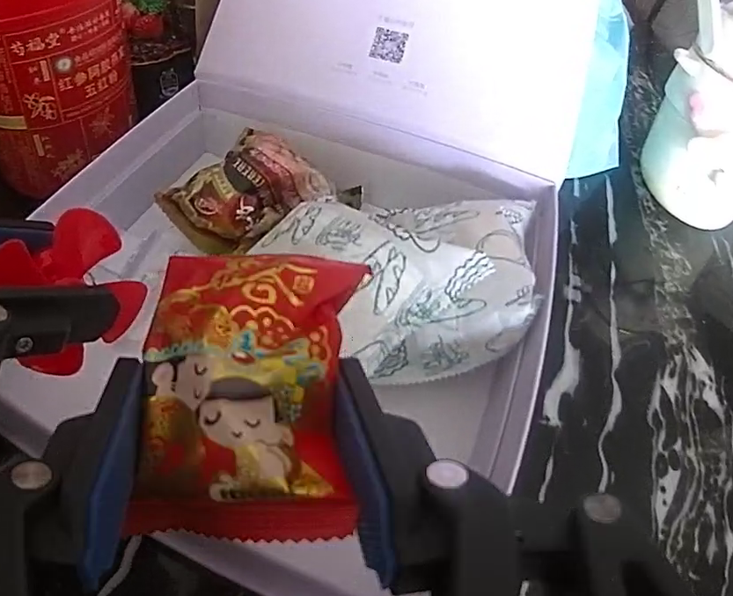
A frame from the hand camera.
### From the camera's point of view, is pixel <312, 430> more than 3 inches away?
yes

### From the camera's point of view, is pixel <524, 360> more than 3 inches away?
yes

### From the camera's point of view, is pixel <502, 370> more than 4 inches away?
yes

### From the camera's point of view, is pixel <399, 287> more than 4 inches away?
yes

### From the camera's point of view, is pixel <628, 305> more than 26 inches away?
no

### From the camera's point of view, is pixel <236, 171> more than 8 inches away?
yes

